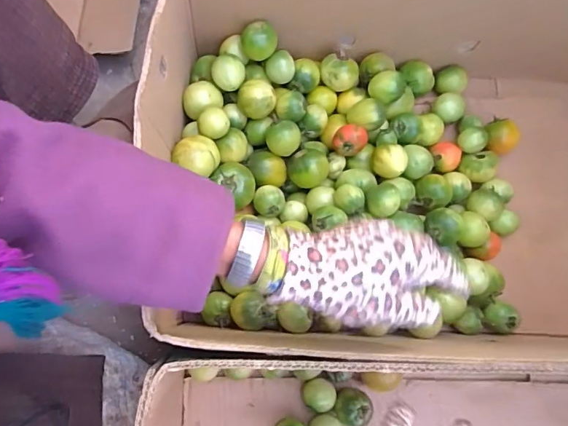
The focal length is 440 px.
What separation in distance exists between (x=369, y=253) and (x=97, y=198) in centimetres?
17.8

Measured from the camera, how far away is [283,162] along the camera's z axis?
19.66 inches

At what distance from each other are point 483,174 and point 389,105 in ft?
0.458

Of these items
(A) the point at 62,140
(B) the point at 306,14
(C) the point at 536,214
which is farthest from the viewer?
(C) the point at 536,214

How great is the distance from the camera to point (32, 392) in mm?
376

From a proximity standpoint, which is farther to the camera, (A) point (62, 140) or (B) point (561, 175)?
(B) point (561, 175)

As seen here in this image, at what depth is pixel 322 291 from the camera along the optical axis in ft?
0.952

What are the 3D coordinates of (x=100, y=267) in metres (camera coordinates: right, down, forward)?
(-0.116, 0.034, 0.263)

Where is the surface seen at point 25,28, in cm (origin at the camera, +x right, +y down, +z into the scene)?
(-21.1, -15.0, 33.8)

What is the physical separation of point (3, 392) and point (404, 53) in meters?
0.573

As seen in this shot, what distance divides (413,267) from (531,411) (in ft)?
1.178

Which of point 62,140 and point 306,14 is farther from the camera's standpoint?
point 306,14

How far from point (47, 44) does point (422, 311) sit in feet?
1.228

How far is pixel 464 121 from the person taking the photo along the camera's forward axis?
0.574 metres

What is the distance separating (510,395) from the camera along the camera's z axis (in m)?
0.532

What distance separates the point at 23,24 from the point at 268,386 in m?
0.429

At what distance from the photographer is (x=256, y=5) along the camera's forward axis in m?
0.450

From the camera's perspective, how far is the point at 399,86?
1.704 feet

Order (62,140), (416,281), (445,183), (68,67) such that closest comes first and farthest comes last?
1. (62,140)
2. (416,281)
3. (68,67)
4. (445,183)

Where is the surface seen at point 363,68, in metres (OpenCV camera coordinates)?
(0.091, -0.173, 0.550)

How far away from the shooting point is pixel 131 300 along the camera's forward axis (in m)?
0.277

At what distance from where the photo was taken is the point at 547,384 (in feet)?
1.798

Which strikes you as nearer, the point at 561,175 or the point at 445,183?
the point at 445,183
